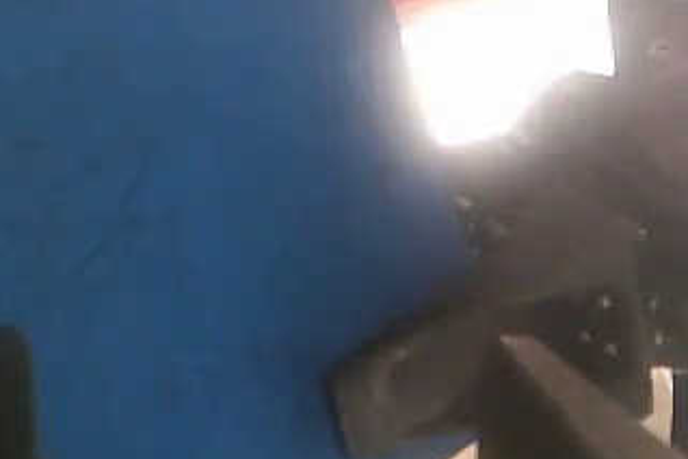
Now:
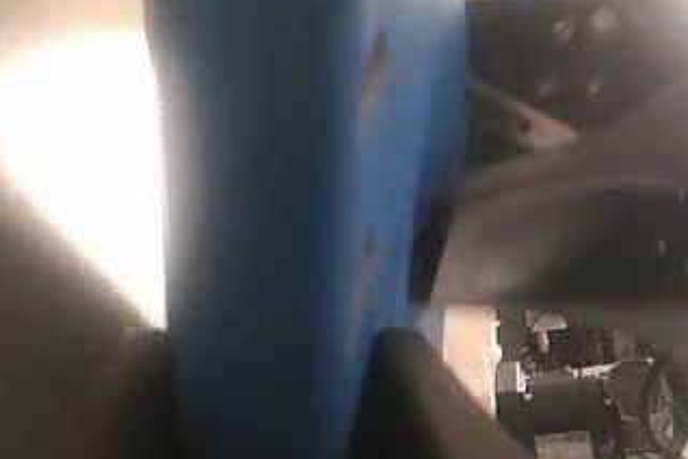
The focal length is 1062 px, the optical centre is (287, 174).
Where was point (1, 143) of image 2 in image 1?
hidden
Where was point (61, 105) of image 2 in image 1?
hidden
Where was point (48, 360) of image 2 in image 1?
hidden
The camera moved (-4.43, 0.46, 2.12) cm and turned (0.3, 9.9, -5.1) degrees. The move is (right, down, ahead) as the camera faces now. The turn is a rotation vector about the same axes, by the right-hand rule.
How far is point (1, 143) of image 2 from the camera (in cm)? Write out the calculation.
In image 1: hidden, so can't triangulate
Depth: about 21.4 cm
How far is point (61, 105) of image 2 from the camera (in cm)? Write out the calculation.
In image 1: hidden, so can't triangulate
Depth: about 24.3 cm
